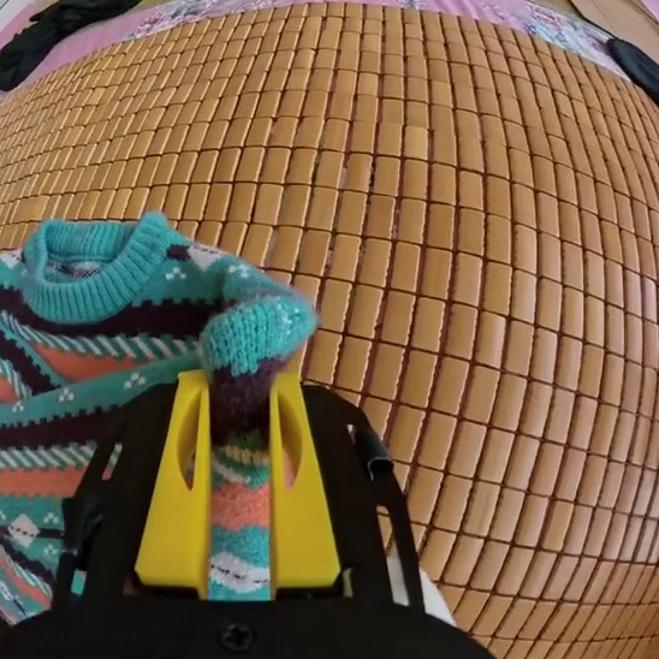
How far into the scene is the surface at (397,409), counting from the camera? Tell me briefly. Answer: Relative to the camera, the surface at (397,409) sits at a depth of 23.8 cm.
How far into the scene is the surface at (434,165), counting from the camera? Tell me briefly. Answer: Relative to the camera, the surface at (434,165) sits at a depth of 27.2 cm.
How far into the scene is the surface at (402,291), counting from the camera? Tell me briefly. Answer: Relative to the camera, the surface at (402,291) sits at a depth of 25.4 cm.
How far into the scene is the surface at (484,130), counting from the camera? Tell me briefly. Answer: Relative to the camera, the surface at (484,130) sits at a depth of 27.8 cm.
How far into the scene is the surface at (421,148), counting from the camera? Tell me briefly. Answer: Relative to the camera, the surface at (421,148) sits at a depth of 27.6 cm.
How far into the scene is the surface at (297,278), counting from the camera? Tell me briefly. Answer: Relative to the camera, the surface at (297,278) sits at a depth of 26.3 cm.
